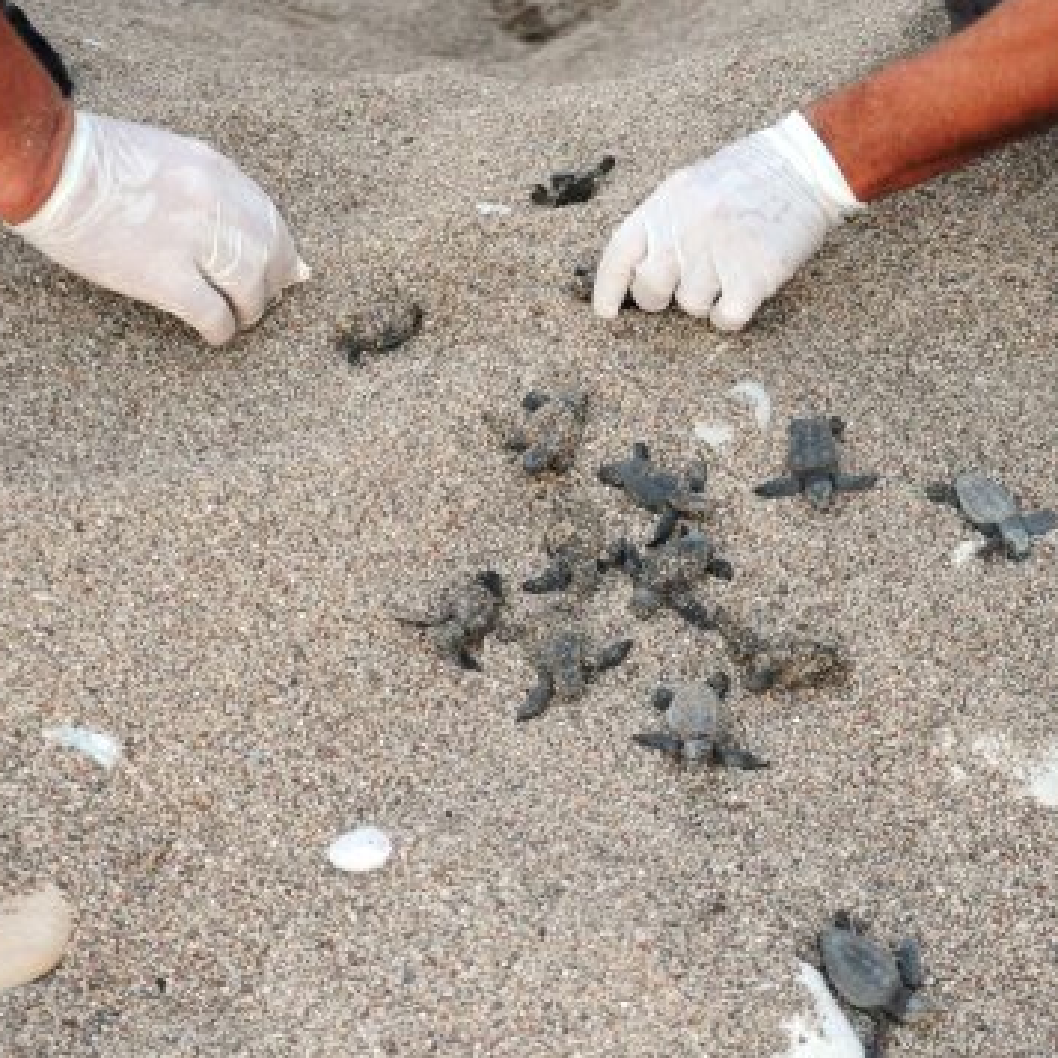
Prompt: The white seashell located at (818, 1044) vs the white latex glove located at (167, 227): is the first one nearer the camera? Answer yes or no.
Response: Yes.

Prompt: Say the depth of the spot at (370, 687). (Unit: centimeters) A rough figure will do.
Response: 92 cm.

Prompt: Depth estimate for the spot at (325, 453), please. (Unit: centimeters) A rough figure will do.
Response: 99 cm.

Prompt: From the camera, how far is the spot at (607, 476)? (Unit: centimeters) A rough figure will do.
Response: 99 cm.

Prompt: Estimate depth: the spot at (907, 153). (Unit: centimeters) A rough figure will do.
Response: 108 cm.

